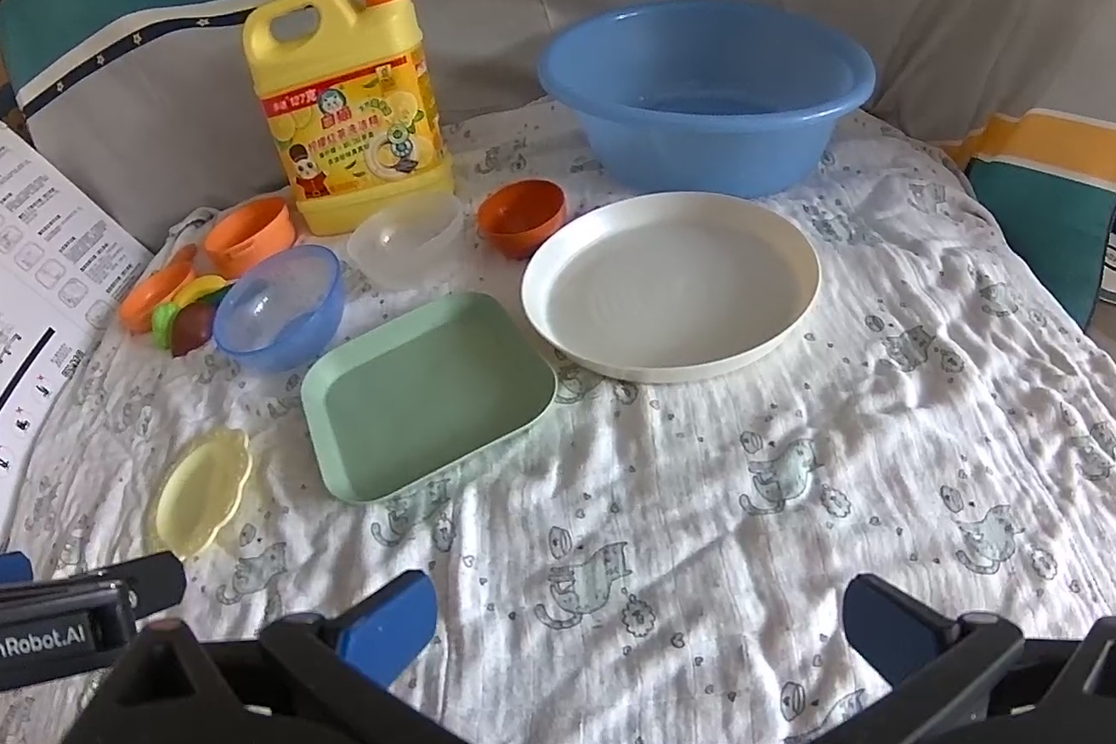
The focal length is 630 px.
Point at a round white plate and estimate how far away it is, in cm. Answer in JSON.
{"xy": [671, 283], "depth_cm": 41.1}
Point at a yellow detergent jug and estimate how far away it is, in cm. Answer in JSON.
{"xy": [348, 111], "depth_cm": 43.2}
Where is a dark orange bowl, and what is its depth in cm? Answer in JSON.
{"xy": [523, 215], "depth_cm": 46.1}
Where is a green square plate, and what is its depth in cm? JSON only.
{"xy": [429, 394], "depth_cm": 36.7}
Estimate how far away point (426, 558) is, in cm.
29.2
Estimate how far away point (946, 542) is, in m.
0.268
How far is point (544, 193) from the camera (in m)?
0.452
